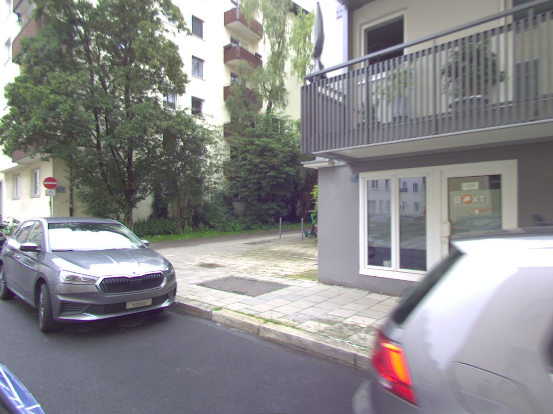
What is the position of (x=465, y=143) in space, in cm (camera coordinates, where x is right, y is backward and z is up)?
(270, -490, 88)

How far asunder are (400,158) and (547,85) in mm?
2585

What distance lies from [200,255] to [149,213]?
1102cm

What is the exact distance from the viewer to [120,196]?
17.7 m

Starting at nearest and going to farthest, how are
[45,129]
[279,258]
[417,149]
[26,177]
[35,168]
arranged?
[417,149] < [279,258] < [45,129] < [35,168] < [26,177]

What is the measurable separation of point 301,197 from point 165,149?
1048cm

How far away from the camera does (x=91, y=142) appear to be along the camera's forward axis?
15.4 metres

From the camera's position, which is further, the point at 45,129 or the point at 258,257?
the point at 45,129

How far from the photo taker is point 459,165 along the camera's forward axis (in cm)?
512

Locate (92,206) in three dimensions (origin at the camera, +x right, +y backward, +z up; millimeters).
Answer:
(-8516, -16007, 41)

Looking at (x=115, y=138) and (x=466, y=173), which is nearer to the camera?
(x=466, y=173)

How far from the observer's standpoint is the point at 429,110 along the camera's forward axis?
4.00 meters

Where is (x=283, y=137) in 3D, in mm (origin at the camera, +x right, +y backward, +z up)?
(441, -20893, 4081)

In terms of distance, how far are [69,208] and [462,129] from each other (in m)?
18.8

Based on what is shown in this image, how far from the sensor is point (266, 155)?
19.8m

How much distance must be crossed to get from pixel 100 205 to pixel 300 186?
46.2 ft

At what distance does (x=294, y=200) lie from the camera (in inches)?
1064

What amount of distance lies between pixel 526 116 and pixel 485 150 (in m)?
1.57

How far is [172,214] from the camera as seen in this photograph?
22316mm

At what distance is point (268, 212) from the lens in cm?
2210

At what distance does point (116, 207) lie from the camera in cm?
1599

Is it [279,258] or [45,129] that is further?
[45,129]

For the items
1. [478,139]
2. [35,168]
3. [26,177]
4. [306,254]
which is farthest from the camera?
[26,177]
